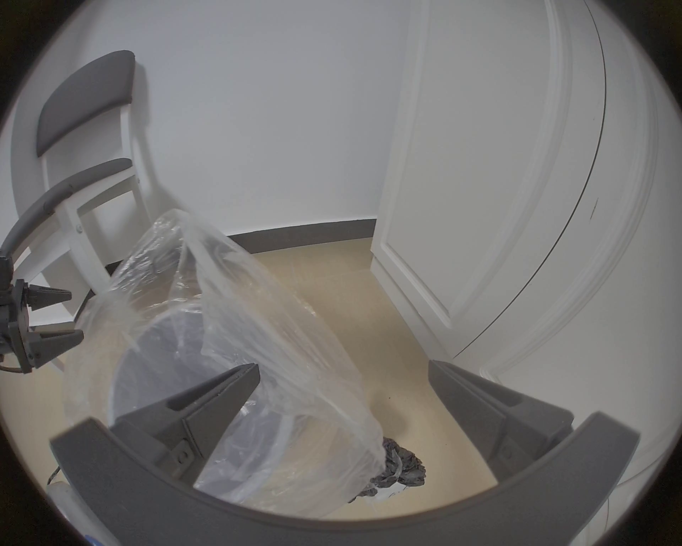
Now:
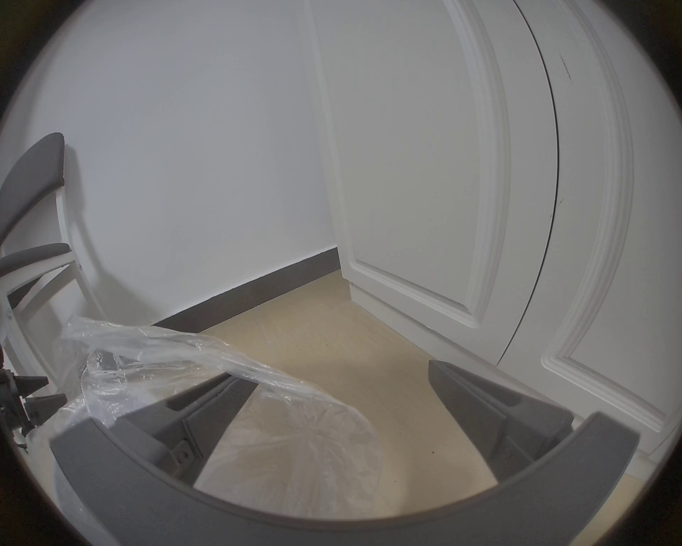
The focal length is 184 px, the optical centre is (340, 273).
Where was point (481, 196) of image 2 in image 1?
[487, 252]
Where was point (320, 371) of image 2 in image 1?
[331, 316]
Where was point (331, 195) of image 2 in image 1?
[387, 184]
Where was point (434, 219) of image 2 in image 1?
[453, 247]
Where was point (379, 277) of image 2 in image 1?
[400, 264]
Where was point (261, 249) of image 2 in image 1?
[309, 202]
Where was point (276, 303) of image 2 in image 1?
[307, 250]
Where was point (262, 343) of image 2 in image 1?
[290, 281]
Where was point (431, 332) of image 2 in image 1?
[420, 318]
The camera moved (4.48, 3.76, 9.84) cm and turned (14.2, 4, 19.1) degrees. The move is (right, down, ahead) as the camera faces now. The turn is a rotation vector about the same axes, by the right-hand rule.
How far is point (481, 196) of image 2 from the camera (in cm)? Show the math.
Same point in image 1: (487, 252)
Lens distortion: too large to triangulate
Depth by eye ≈ 15.0 cm
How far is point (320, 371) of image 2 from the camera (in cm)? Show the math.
Same point in image 1: (331, 316)
Lens distortion: too large to triangulate
Depth by eye ≈ 35.2 cm
